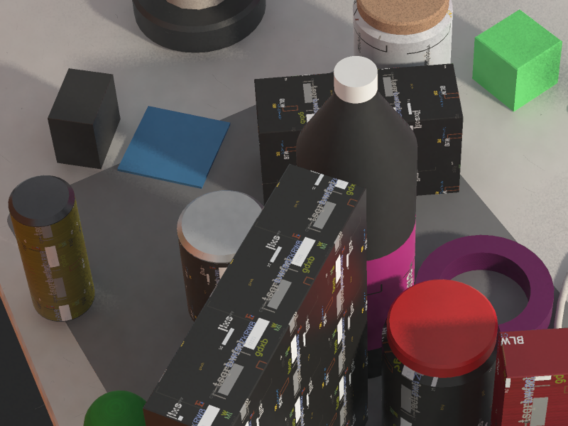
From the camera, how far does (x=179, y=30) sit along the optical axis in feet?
5.316

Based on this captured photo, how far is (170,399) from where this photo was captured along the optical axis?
3.449 ft

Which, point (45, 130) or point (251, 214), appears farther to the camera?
point (45, 130)

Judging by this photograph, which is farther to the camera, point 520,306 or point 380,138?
point 520,306

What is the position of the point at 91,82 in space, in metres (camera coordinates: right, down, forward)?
(-0.172, -0.116, 1.542)

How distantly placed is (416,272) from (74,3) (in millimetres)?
470

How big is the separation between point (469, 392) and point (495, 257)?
21.9cm

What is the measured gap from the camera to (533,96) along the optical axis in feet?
5.198

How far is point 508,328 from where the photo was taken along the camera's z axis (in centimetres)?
139.5

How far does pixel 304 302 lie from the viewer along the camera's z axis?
3.605 feet

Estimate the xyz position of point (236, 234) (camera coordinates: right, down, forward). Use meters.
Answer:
(-0.037, 0.017, 1.358)

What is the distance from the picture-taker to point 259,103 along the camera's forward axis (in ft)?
4.801

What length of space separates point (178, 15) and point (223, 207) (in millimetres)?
316

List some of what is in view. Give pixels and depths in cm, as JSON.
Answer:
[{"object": "can", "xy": [52, 247], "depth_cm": 136.7}, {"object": "jar", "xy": [439, 356], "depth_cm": 123.4}]

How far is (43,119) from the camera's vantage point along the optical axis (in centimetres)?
159.8

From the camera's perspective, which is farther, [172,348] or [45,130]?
[45,130]

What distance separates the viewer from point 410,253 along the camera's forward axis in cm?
130.9

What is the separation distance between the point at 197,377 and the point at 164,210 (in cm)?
47.4
